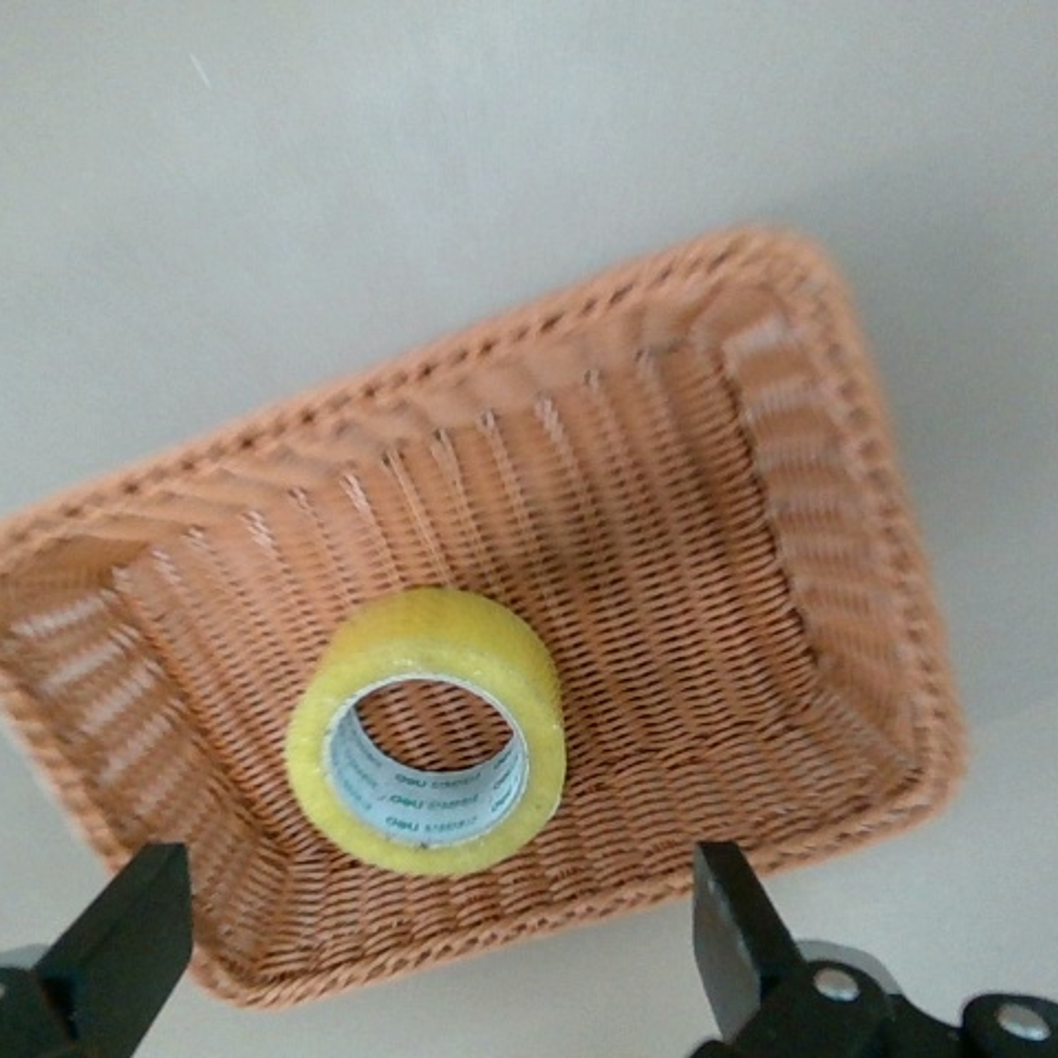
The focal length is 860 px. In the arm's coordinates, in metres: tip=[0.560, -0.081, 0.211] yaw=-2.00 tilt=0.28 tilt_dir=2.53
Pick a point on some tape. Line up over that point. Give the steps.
Tape: at (430, 730)
Going straight down, the gripper lands at: (496, 517)
Offset right in the image: about -0.032 m
Offset up in the image: about -0.105 m
Image right, in the arm's axes = (cos(yaw), sin(yaw)) = (cos(-2.00), sin(-2.00)) = (-0.416, -0.909)
Image up, in the arm's axes = (-sin(yaw), cos(yaw)) = (0.909, -0.416)
Move = offset right * image right + offset up * image up = -0.032 * (-0.416, -0.909) + (-0.105) * (0.909, -0.416) = (-0.082, 0.073) m
Target = tip + move = (0.560, -0.081) + (-0.082, 0.073) = (0.478, -0.008) m
Distance to move = sqrt((-0.082)^2 + 0.073^2) = 0.110 m
Lined up to begin with (within 0.02 m)? 0.110 >= 0.02, so no
